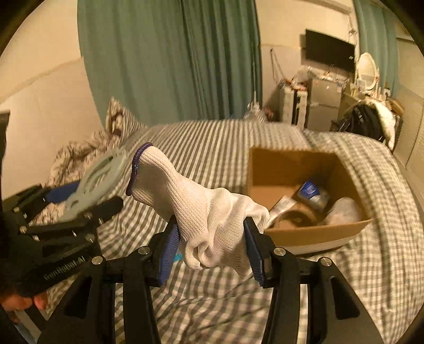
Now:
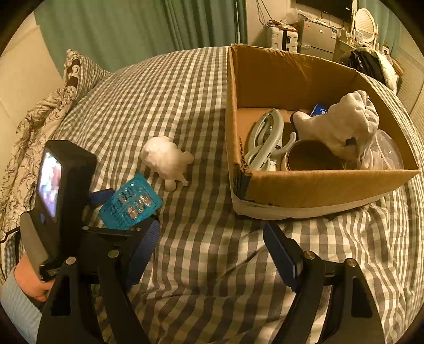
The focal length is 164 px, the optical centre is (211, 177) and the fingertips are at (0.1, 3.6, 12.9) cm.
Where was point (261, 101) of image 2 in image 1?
[268, 181]
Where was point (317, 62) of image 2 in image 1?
[306, 153]
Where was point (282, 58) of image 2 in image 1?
[281, 155]
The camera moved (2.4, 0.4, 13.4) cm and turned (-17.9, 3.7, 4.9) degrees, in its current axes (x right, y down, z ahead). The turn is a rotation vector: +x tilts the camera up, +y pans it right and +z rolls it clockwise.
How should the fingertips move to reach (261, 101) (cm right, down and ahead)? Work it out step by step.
In image 1: (268, 181)
Lens distortion: too large to triangulate
Estimated depth ≈ 22.9 cm
Right of the camera ≈ 7.8 cm
Down from the camera ≈ -12.0 cm
From the fingertips = (right, down, depth) - fingertips = (7.8, -12.0, 22.9) - (0.1, 3.6, 12.9) = (7.7, -15.6, 10.0) cm
Would the fingertips close on that exact spot? no
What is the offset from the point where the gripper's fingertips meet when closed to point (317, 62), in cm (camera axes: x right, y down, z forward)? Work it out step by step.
In image 1: (306, 153)
Lens distortion: too large to triangulate
Estimated depth ≈ 15.3 cm
Right of the camera ≈ 15.1 cm
Down from the camera ≈ -16.5 cm
From the fingertips = (right, down, depth) - fingertips = (15.1, -16.5, 15.3) - (0.1, 3.6, 12.9) = (15.0, -20.1, 2.4) cm
Would the fingertips close on that exact spot? no
